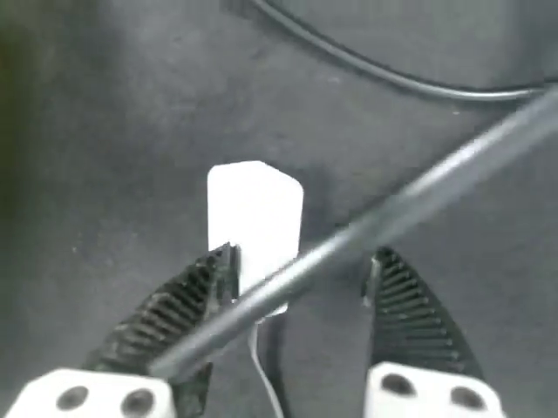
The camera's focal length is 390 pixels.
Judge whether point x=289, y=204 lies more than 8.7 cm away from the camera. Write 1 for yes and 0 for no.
1

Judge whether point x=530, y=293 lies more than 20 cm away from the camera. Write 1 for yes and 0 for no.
0

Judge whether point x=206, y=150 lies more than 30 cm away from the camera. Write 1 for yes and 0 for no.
0

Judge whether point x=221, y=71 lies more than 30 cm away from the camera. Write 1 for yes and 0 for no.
0

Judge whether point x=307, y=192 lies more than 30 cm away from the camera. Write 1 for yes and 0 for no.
0

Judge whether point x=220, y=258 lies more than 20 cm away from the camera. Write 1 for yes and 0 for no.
0

